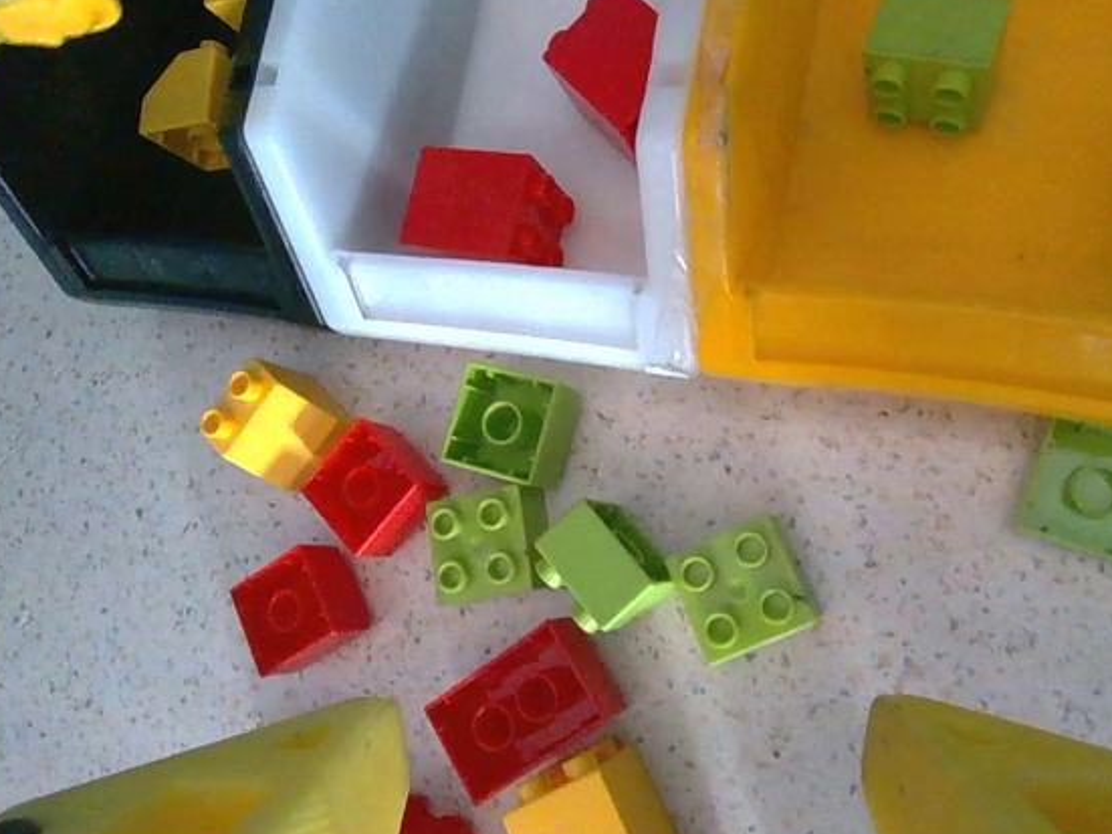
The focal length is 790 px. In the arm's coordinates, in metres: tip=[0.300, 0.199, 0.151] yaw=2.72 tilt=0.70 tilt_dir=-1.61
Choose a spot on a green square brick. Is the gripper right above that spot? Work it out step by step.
Green square brick: at (747, 598)
Spot straight below the gripper: (780, 650)
Offset right in the picture ≈ -0.007 m
Offset up in the picture ≈ 0.015 m
Picture right, in the arm's axes = (cos(yaw), sin(yaw)) = (cos(2.72), sin(2.72)) = (-0.912, 0.409)
Picture up, in the arm's axes = (-sin(yaw), cos(yaw)) = (-0.409, -0.912)
Move = offset right × picture right + offset up × picture up = -0.007 × (-0.912, 0.409) + 0.015 × (-0.409, -0.912) = (0.000, -0.017) m
Target = tip + move = (0.300, 0.199) + (0.000, -0.017) = (0.300, 0.182) m
Length of the move = √(0.000² + (-0.017)²) = 0.017 m
Lined up (within 0.02 m)? 0.017 < 0.02, so yes
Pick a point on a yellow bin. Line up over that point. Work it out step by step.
Yellow bin: at (1060, 259)
Spot straight below the gripper: (780, 650)
Offset right in the picture ≈ 0.080 m
Offset up in the picture ≈ 0.104 m
Picture right, in the arm's axes = (cos(yaw), sin(yaw)) = (cos(2.72), sin(2.72)) = (-0.912, 0.409)
Picture up, in the arm's axes = (-sin(yaw), cos(yaw)) = (-0.409, -0.912)
Move = offset right × picture right + offset up × picture up = 0.080 × (-0.912, 0.409) + 0.104 × (-0.409, -0.912) = (-0.115, -0.062) m
Target = tip + move = (0.300, 0.199) + (-0.115, -0.062) = (0.185, 0.137) m
Length of the move = √((-0.115)² + (-0.062)²) = 0.131 m
Lined up already (within 0.02 m)? 0.131 ≥ 0.02, so no
